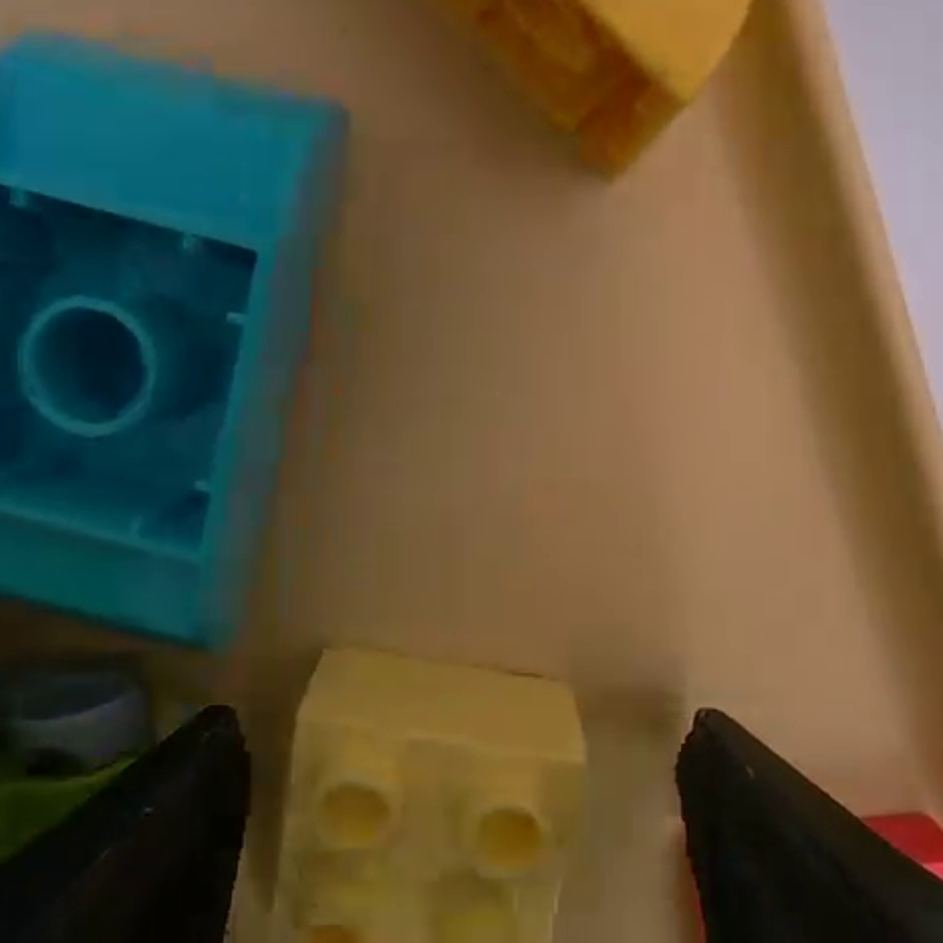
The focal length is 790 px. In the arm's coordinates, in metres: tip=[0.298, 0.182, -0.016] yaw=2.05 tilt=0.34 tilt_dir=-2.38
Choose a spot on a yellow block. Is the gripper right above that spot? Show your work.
Yellow block: pixel (434, 792)
Spot straight below the gripper: (460, 754)
Error right in the image ≈ -0.002 m
Error up in the image ≈ 0.001 m
Image right, in the arm's axes = (cos(yaw), sin(yaw)) = (cos(2.05), sin(2.05)) = (-0.461, 0.887)
Image up, in the arm's axes = (-sin(yaw), cos(yaw)) = (-0.887, -0.461)
Move = error right × image right + error up × image up = -0.002 × (-0.461, 0.887) + 0.001 × (-0.887, -0.461) = (0.000, -0.002) m
Target = tip + move = (0.298, 0.182) + (0.000, -0.002) = (0.298, 0.180) m
Distance to move = √(0.000² + (-0.002)²) = 0.002 m
Lined up (within 0.02 m)? 0.002 < 0.02, so yes
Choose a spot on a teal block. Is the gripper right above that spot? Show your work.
Teal block: pixel (87, 361)
Spot straight below the gripper: (460, 754)
Error right in the image ≈ -0.036 m
Error up in the image ≈ 0.047 m
Image right, in the arm's axes = (cos(yaw), sin(yaw)) = (cos(2.05), sin(2.05)) = (-0.461, 0.887)
Image up, in the arm's axes = (-sin(yaw), cos(yaw)) = (-0.887, -0.461)
Move = error right × image right + error up × image up = -0.036 × (-0.461, 0.887) + 0.047 × (-0.887, -0.461) = (-0.025, -0.054) m
Target = tip + move = (0.298, 0.182) + (-0.025, -0.054) = (0.273, 0.128) m
Distance to move = √((-0.025)² + (-0.054)²) = 0.060 m
Lined up (within 0.02 m)? 0.060 ≥ 0.02, so no
